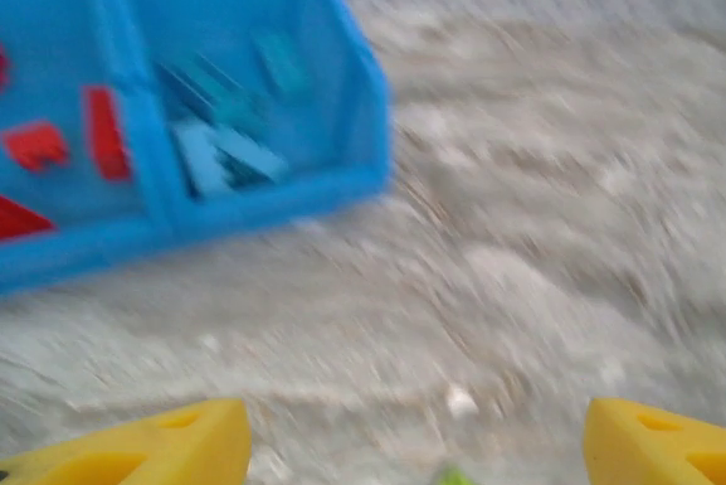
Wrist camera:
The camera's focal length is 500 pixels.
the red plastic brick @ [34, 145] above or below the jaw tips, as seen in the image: above
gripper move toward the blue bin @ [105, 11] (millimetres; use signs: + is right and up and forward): (-192, 69, 262)
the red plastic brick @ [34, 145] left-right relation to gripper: left
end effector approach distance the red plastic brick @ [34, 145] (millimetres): 263
